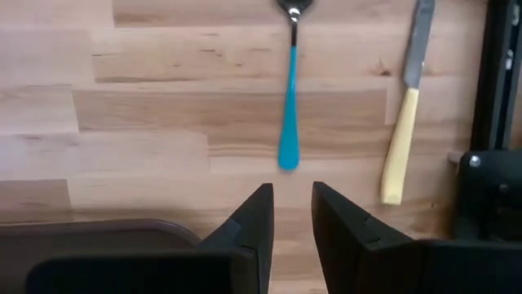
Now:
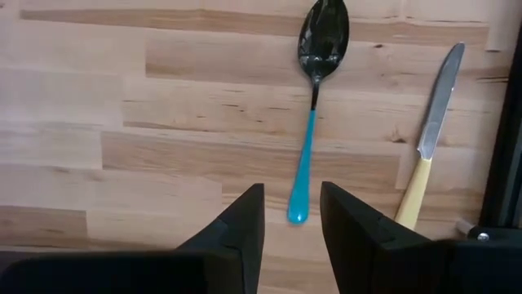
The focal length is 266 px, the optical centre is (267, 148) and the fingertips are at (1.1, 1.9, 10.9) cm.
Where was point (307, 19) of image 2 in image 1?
out of view
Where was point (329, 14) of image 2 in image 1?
out of view
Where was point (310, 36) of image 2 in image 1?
out of view
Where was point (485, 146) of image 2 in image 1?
[470, 72]
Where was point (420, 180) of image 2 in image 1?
[408, 117]
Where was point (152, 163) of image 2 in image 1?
[131, 121]
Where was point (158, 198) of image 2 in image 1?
[141, 158]
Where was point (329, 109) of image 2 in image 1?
[311, 46]
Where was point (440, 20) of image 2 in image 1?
out of view
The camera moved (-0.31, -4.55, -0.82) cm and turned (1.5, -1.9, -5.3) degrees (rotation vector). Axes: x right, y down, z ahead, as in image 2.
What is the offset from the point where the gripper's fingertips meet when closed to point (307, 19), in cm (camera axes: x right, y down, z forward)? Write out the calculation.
In image 1: out of view, so can't triangulate
Depth: about 21.4 cm
Right of the camera = (x - centre x) * depth / focal length = (307 - 267) * 21.4 / 266 = 3.2 cm
Down from the camera = (y - centre y) * depth / focal length = (19 - 148) * 21.4 / 266 = -10.4 cm
From the fingertips = (right, down, depth) - fingertips = (3.2, -10.4, 21.4) - (1.1, 1.9, 10.9) = (2.1, -12.3, 10.5) cm
Is that point where the fingertips would close? no
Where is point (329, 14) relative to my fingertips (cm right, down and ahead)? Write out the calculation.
In image 1: out of view, so can't triangulate
Depth: about 21.1 cm
Right of the camera = (x - centre x) * depth / focal length = (329 - 267) * 21.1 / 266 = 4.9 cm
Down from the camera = (y - centre y) * depth / focal length = (14 - 148) * 21.1 / 266 = -10.6 cm
From the fingertips = (right, down, depth) - fingertips = (4.9, -10.6, 21.1) - (1.1, 1.9, 10.9) = (3.8, -12.5, 10.2) cm
Is that point where the fingertips would close? no
